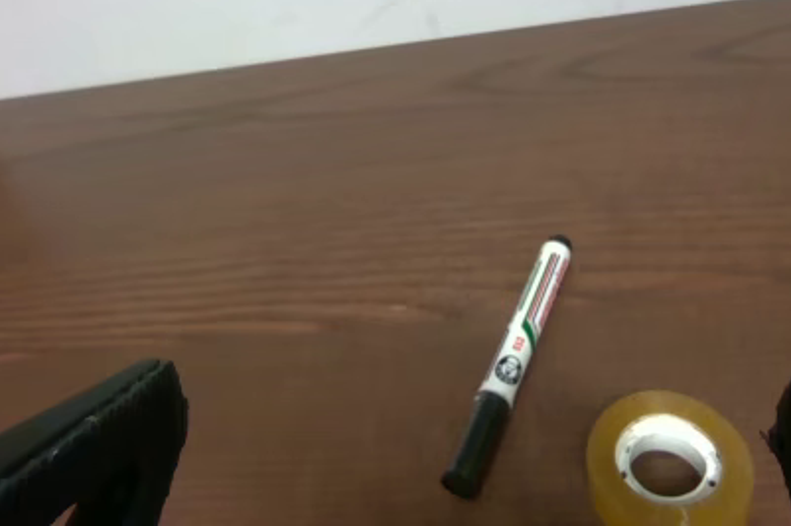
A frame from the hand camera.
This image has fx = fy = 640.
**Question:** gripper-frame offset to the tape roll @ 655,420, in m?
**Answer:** right by 0.067, down by 0.111, forward by 0.098

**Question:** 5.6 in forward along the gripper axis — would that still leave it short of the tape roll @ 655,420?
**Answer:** nope

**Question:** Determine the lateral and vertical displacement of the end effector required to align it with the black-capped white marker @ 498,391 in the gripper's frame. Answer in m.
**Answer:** right by 0.011, down by 0.122

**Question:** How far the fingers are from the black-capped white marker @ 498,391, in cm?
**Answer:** 17.4

